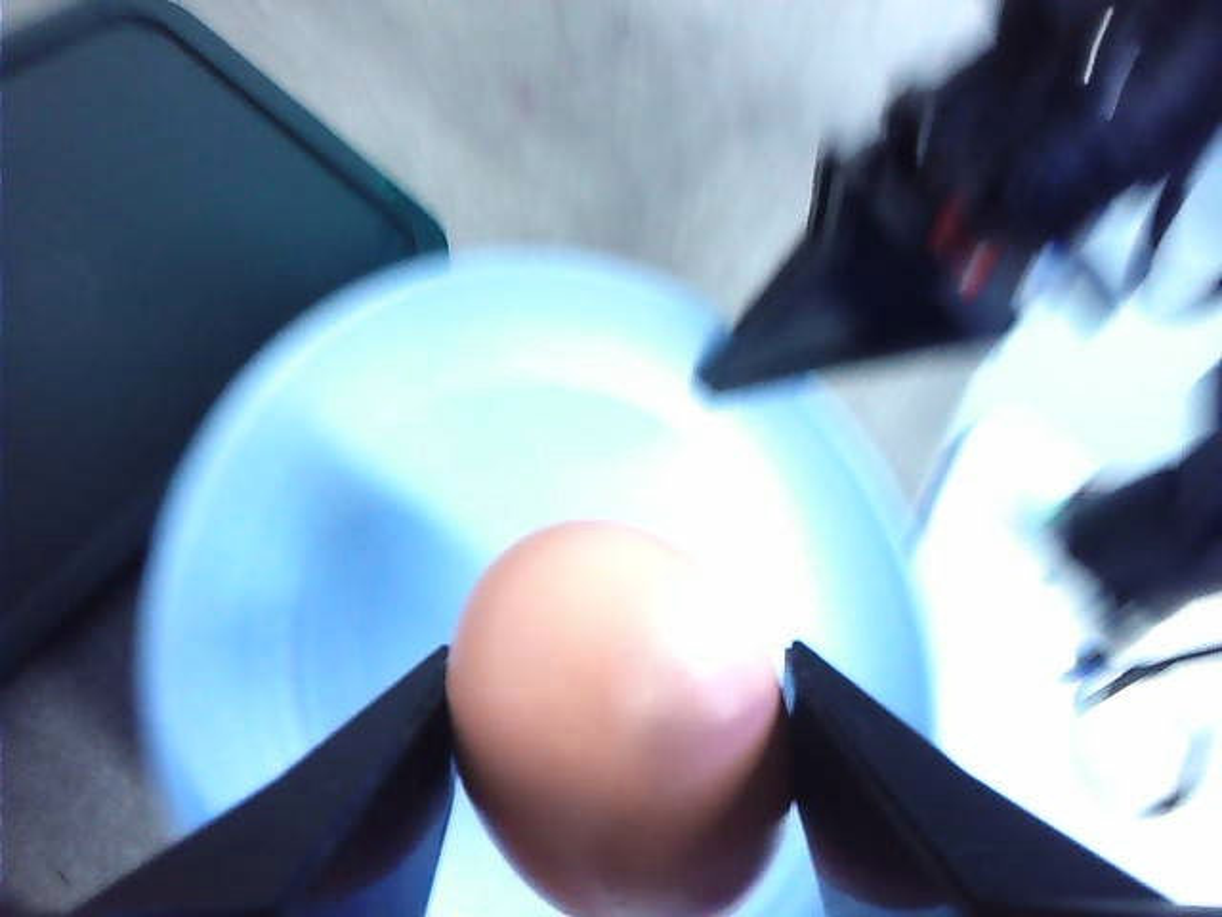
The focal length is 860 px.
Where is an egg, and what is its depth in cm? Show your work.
Position in the image: (617, 711)
Edges: (455, 740), (781, 701)
Size in the image = sqrt((781 - 455)**2 + (740 - 701)**2) = 328 px
True size ~ 4.0 cm
Depth = focal length * true size / size in the image = 860 * 4.0 / 328 = 10.5 cm
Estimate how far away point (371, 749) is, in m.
0.094
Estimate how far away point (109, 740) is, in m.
0.229
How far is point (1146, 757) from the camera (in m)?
0.349
